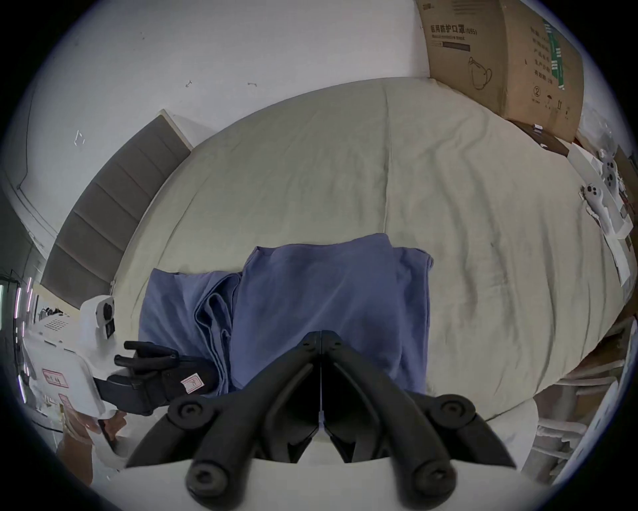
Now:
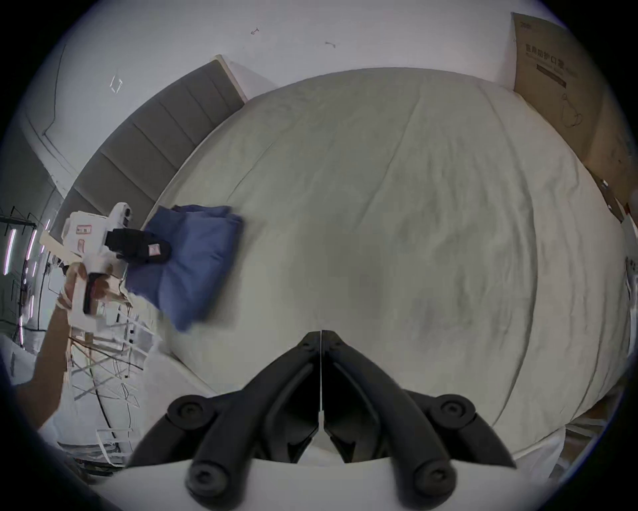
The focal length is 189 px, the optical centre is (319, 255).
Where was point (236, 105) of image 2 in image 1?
[183, 155]
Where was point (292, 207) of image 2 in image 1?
[199, 239]
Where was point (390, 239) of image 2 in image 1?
[247, 246]
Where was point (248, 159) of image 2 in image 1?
[182, 207]
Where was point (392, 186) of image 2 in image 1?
[257, 206]
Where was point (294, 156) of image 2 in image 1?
[207, 199]
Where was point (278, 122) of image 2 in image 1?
[205, 170]
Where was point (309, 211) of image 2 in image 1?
[207, 239]
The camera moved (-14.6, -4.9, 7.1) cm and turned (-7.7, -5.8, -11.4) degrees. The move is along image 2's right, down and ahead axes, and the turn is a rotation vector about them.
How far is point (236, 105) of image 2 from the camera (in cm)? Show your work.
In image 1: (183, 155)
Lens distortion: too large to triangulate
Estimated depth ≈ 76.7 cm
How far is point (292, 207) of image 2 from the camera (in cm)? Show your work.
In image 1: (199, 239)
Lens distortion: too large to triangulate
Estimated depth ≈ 25.9 cm
